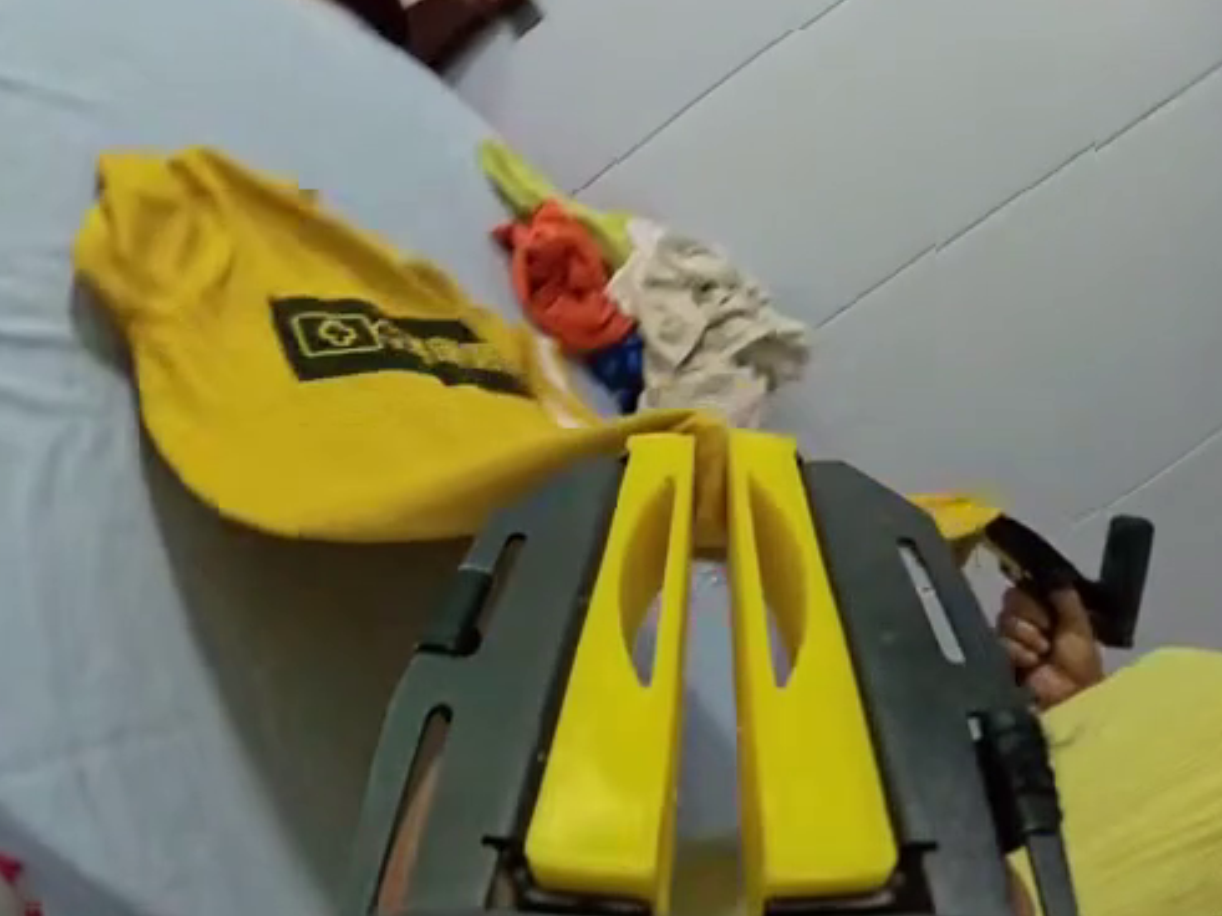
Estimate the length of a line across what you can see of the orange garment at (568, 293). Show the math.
Real size ≈ 22.2 cm
Edges: (533, 212), (593, 352)
Size in pixels = √((593 - 533)² + (352 - 212)²) = 152 px
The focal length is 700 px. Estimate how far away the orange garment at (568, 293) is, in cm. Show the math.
Depth = focal length × real size / size in pixels = 700 × 22.2 / 152 = 102.2 cm
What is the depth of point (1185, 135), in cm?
105.7
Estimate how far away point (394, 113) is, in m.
0.924
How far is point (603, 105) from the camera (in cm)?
145.4
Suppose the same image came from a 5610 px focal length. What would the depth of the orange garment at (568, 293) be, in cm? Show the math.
Depth = focal length × real size / size in pixels = 5610 × 22.2 / 152 = 819.4 cm
